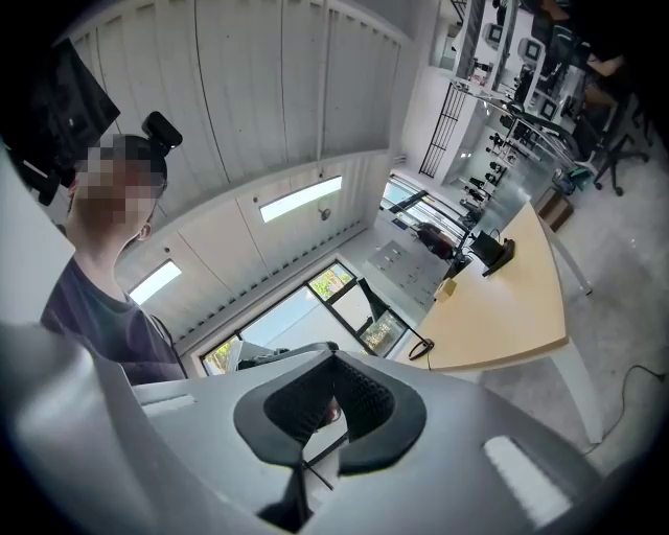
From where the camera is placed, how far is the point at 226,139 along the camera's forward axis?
1.001 metres

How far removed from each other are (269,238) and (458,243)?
542.6 centimetres

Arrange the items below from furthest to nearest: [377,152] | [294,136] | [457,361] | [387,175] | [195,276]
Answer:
[387,175], [377,152], [195,276], [294,136], [457,361]

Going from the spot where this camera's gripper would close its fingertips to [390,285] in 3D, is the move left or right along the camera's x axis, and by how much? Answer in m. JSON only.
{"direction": "right", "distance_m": 0.989}

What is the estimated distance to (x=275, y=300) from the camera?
2.892m

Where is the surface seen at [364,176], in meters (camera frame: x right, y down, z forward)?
(0.574, -1.813, 2.700)

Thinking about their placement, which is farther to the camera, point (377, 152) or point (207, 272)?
point (377, 152)

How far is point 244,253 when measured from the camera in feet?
6.628

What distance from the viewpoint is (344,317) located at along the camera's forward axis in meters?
2.963

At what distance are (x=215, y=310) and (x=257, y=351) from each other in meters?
2.862

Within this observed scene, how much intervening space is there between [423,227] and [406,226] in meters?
0.917

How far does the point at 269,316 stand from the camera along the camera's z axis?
285.9 centimetres

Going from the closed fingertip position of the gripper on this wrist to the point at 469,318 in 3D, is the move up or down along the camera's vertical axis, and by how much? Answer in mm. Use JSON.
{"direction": "down", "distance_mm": 144}

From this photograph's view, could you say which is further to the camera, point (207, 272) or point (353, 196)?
point (353, 196)

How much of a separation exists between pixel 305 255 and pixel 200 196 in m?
2.129

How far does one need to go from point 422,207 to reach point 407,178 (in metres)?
1.688

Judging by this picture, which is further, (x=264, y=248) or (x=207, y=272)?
(x=264, y=248)

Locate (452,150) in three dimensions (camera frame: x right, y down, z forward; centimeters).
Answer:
(449.2, -459.8, 429.6)

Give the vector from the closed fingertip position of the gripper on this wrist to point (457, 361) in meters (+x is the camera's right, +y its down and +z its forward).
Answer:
(0.412, 0.241, 0.294)

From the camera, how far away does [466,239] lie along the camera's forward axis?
4.421 m

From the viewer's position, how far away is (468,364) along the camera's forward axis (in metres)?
0.339

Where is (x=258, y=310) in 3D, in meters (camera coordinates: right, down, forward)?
(-1.384, 0.722, 2.711)

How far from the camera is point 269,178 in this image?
1408 millimetres

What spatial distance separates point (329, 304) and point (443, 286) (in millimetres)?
2305

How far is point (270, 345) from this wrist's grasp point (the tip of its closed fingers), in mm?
2996

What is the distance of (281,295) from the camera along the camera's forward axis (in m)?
2.935

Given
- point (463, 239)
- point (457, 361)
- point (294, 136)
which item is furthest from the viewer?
point (463, 239)
